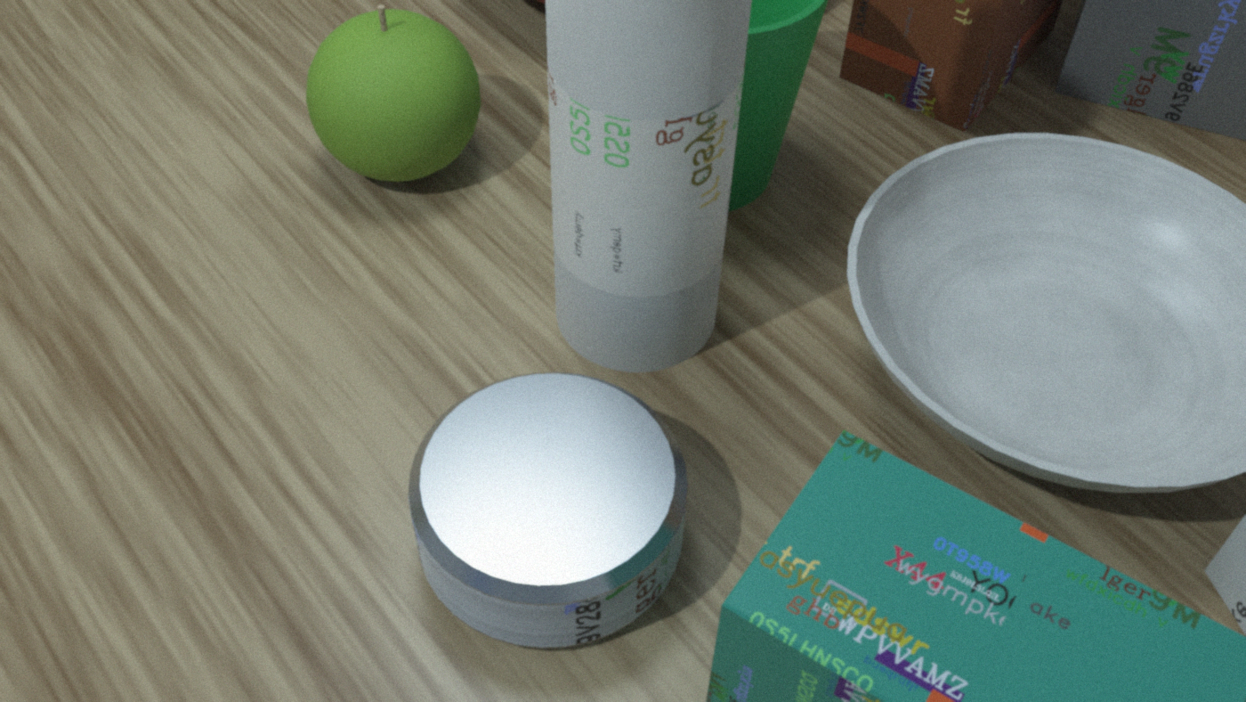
* **farther of the can located at (548, 509) and the spot at pixel (931, 61):** the spot at pixel (931, 61)
* **lens-to-bowl located at (1063, 308) distance:** 46.6 cm
* **the spot at pixel (885, 636) z distance from camera:** 29.7 cm
* **estimated depth of the spot at pixel (964, 229):** 47.9 cm
* **depth reading for the spot at pixel (646, 194):** 38.2 cm
